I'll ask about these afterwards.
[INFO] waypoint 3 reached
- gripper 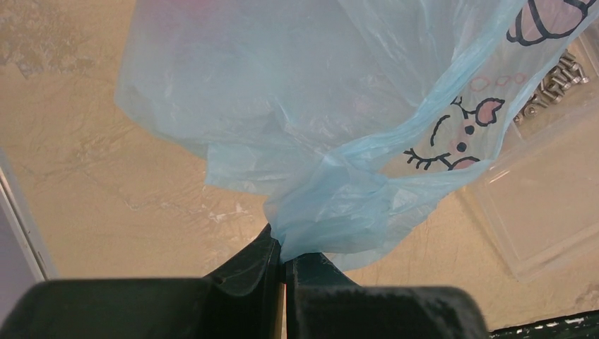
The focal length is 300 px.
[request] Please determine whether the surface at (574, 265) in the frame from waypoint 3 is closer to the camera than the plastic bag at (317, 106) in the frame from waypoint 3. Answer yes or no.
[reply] no
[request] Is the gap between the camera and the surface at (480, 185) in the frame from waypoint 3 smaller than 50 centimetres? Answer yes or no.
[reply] yes
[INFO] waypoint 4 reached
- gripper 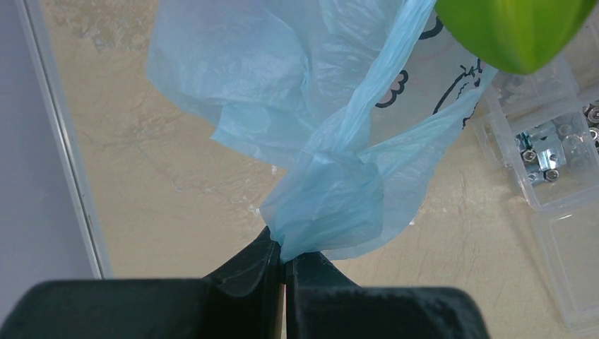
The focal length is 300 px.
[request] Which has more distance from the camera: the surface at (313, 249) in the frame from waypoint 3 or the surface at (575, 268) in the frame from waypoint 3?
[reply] the surface at (575, 268) in the frame from waypoint 3
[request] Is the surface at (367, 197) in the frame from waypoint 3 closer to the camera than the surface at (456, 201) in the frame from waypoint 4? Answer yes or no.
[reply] yes
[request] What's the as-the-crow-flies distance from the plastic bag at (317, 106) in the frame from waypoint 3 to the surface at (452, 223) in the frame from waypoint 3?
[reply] approx. 18.0 centimetres
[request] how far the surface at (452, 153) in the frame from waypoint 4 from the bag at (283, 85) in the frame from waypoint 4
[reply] approx. 16.1 centimetres
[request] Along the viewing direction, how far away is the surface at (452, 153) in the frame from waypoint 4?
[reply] approx. 26.7 centimetres
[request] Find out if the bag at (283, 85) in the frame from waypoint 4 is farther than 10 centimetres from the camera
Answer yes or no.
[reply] yes
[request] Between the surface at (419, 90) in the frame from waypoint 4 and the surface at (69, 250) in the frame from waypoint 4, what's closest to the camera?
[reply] the surface at (419, 90) in the frame from waypoint 4
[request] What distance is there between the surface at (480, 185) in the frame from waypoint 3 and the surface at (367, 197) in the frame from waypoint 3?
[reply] approx. 24.0 centimetres
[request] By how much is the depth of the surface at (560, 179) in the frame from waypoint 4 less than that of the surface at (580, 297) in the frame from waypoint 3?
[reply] 6.4 centimetres
